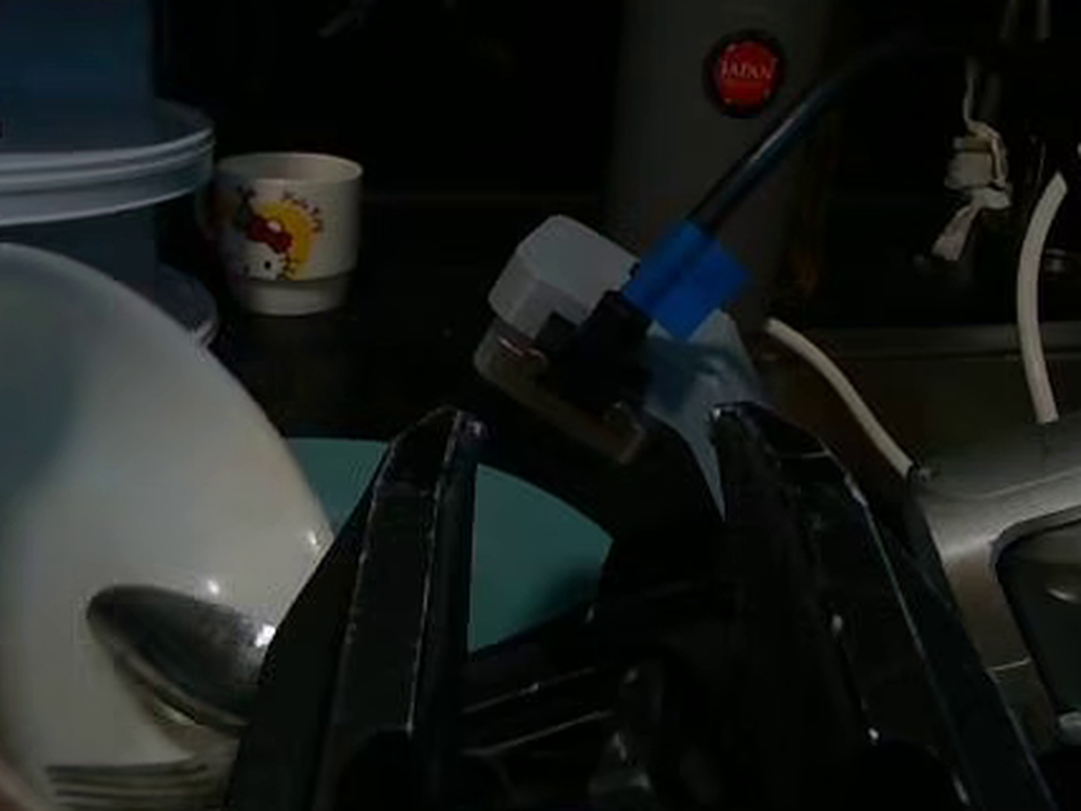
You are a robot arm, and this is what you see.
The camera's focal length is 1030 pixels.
[request] The small cartoon cup near (x=284, y=210) is fixed. To meet it, should the white bowl near (x=31, y=443) go farther from the camera or closer to the camera? Reply with one of those two words.
[reply] farther
[request] The small cartoon cup near (x=284, y=210) is the goal: which vertical direction on screen gets the white bowl near (x=31, y=443) there?
[reply] up
[request] Left or right: in which direction does the white bowl near (x=31, y=443) need to move to be horizontally centred, with the camera kept still?
[reply] right
[request] Compared with 10 cm, is the small cartoon cup near (x=284, y=210) narrower? Reply YES or NO.
[reply] YES
